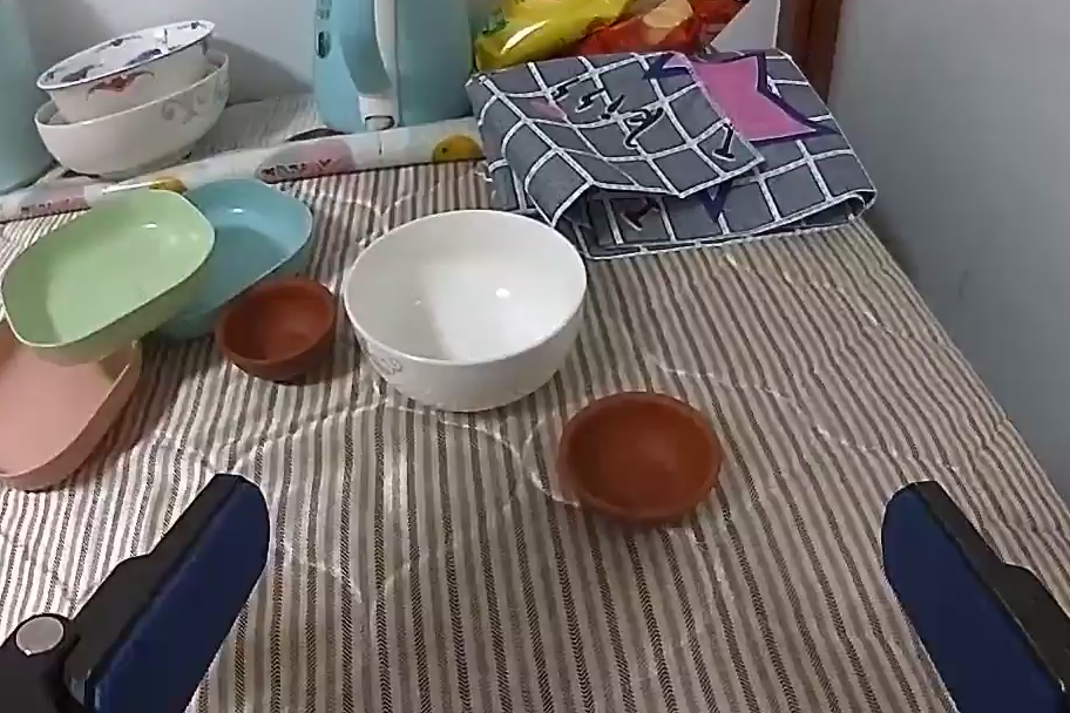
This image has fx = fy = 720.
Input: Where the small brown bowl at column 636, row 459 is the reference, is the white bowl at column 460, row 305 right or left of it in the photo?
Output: left
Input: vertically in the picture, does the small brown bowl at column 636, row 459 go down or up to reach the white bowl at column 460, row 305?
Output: up
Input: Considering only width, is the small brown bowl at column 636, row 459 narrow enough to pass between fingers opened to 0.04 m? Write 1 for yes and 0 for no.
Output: 0
